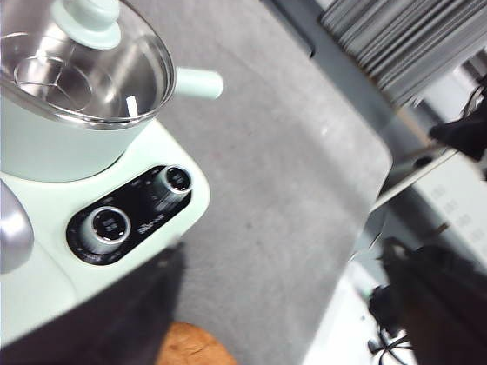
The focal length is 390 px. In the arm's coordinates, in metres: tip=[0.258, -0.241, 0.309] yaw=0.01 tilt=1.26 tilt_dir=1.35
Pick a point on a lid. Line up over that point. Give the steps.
Lid: pixel (97, 39)
Spot straight below the gripper: below the picture
Offset right in the picture ≈ -0.096 m
Offset up in the picture ≈ 0.198 m
Picture right, in the arm's axes = (cos(yaw), sin(yaw)) = (cos(0.01), sin(0.01)) = (1.000, 0.010)
Picture up, in the arm's axes = (-sin(yaw), cos(yaw)) = (-0.010, 1.000)
Move = offset right * picture right + offset up * picture up = -0.096 * (1.000, 0.010) + 0.198 * (-0.010, 1.000) = (-0.098, 0.197) m
Target = tip + move = (0.258, -0.241) + (-0.098, 0.197) = (0.160, -0.044) m
Distance to move = sqrt((-0.098)^2 + 0.197^2) = 0.220 m
Lined up before moving (within 0.02 m)? 0.220 >= 0.02, so no
